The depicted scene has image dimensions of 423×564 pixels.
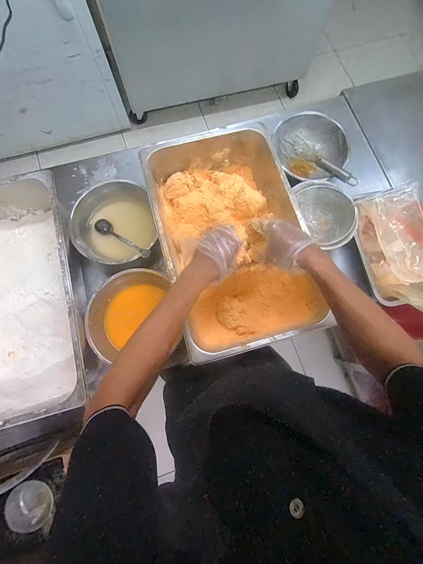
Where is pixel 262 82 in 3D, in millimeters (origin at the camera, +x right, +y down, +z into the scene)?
(407, -1605, 1974)

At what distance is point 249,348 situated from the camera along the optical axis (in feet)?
1.625

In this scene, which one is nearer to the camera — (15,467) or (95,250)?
(95,250)

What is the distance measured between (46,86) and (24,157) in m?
0.531

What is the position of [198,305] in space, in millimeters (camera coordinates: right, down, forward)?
(-33, 62, 639)

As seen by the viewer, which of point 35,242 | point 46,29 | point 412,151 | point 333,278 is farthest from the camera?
point 46,29

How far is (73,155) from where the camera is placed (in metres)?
1.840

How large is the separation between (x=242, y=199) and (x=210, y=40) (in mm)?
2013

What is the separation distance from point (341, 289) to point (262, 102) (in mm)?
2237

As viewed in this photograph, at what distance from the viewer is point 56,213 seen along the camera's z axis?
558 mm

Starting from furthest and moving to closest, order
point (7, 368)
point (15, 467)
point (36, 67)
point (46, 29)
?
point (36, 67)
point (46, 29)
point (15, 467)
point (7, 368)

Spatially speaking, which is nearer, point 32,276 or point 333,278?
point 333,278

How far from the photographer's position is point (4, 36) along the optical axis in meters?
1.223

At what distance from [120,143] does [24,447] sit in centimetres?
194.5

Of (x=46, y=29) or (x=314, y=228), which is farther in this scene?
(x=46, y=29)

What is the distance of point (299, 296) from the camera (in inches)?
25.19

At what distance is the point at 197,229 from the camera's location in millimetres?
684

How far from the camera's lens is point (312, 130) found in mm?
756

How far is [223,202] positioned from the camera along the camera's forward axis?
2.170 feet

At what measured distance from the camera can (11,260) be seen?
2.213 feet

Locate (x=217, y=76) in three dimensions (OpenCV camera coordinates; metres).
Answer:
(0.049, -1.687, 2.013)

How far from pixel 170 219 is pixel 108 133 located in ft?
5.218

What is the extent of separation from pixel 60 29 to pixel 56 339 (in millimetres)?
1582
